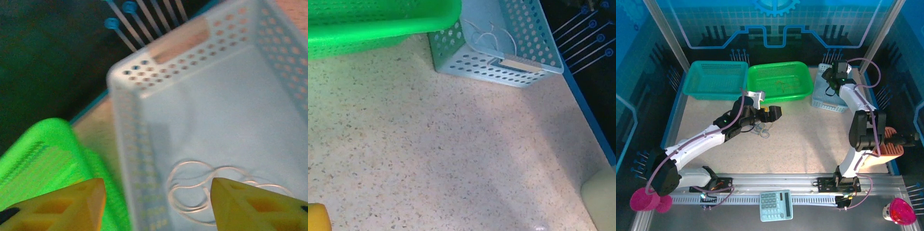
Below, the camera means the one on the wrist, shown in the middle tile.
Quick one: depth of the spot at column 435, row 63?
42.5 centimetres
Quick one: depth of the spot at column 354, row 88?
34.3 centimetres
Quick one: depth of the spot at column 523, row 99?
52.9 centimetres
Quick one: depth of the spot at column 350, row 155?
31.0 centimetres
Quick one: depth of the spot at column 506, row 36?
57.6 centimetres
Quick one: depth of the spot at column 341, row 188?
29.1 centimetres
